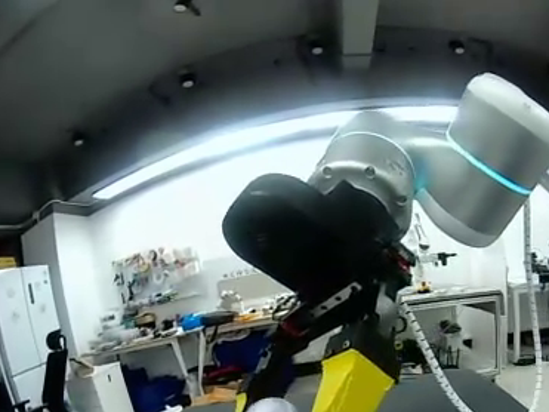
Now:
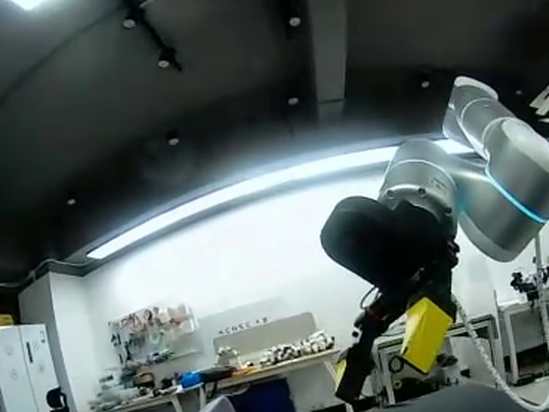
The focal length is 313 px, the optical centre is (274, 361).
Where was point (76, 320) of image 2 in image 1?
[79, 260]
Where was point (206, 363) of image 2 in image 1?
[208, 306]
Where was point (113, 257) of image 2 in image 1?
[120, 196]
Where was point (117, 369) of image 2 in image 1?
[119, 309]
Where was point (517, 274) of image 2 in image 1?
[531, 254]
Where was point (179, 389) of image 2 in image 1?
[180, 331]
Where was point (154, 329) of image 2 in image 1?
[158, 270]
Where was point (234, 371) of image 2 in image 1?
[236, 316]
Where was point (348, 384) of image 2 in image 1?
moved
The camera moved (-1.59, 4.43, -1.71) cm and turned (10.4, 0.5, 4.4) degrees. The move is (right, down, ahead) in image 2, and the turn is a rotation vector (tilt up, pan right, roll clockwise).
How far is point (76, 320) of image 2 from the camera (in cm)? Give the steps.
In image 1: (79, 260)
Lens distortion: too large to triangulate
Depth ≈ 327.7 cm
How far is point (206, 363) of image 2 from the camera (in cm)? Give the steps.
In image 1: (208, 306)
Lens distortion: small
Corrected for the turn = (208, 306) rotated by (-10.4, -0.5, -4.4) degrees = (204, 369)
Parallax in y = 369 - 363 = 6 px, too small to triangulate
Depth ≈ 325.4 cm
